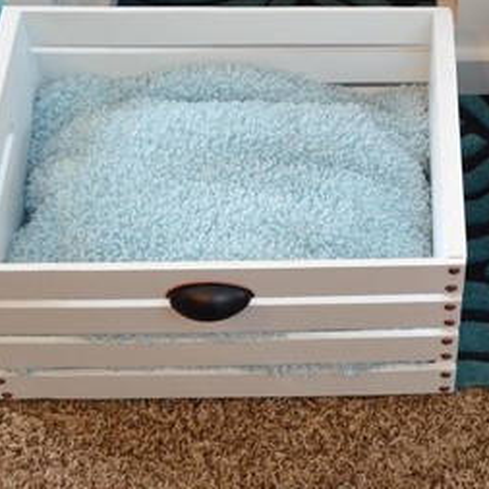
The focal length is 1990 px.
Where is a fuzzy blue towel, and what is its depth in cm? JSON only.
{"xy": [225, 169], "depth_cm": 186.4}
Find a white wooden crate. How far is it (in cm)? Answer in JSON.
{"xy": [132, 298], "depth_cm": 169.9}
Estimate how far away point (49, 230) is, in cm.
181.2
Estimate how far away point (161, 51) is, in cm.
192.0
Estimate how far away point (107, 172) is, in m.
1.844
